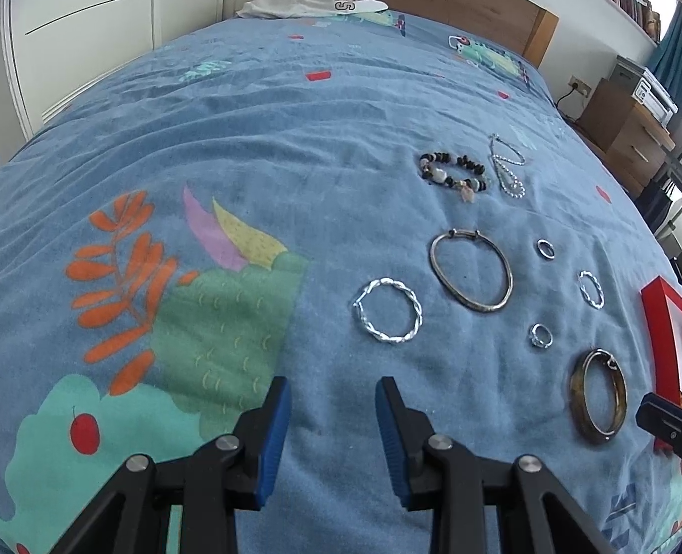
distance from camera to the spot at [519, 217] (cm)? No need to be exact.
Its depth is about 25 cm.
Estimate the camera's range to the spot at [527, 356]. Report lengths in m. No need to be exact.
About 0.17 m.
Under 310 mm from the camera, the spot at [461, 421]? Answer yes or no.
Yes
